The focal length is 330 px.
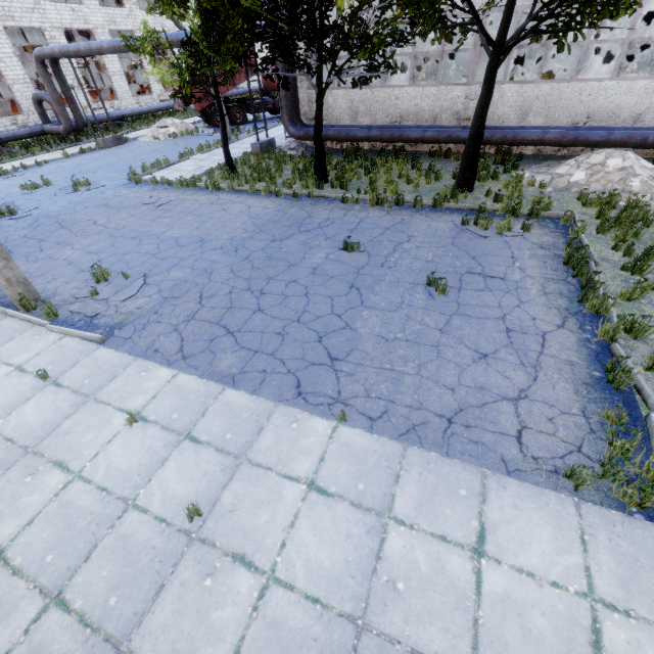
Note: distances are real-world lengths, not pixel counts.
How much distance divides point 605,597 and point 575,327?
4381 mm

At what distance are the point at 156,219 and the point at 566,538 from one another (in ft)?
43.4

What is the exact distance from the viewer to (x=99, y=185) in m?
15.3

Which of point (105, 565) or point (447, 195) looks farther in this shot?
point (447, 195)

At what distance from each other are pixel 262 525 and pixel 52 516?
261 cm

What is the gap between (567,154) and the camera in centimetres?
1494

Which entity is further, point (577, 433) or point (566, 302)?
point (566, 302)

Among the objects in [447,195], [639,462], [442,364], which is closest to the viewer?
[639,462]

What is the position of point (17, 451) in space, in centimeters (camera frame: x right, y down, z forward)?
(-447, 179, 473)

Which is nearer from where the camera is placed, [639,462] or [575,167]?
[639,462]

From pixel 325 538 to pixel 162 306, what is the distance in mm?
5942

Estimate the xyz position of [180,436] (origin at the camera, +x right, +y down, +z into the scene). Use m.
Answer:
(-2.14, 1.60, 4.77)

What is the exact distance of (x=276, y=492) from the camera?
13.4ft

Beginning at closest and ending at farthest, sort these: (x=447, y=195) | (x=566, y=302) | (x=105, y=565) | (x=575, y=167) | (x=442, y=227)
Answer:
(x=105, y=565) < (x=566, y=302) < (x=442, y=227) < (x=447, y=195) < (x=575, y=167)

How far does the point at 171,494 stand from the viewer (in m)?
4.14

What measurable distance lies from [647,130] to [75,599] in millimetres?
20542

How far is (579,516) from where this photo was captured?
370cm

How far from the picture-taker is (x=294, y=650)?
9.81 feet

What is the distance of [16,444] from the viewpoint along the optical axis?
15.8ft

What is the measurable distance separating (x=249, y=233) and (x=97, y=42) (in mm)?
18151

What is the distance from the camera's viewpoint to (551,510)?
3.76 m

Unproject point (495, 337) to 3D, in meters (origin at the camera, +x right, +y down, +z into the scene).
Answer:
(3.08, 0.20, 6.00)

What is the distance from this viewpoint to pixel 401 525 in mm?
3723
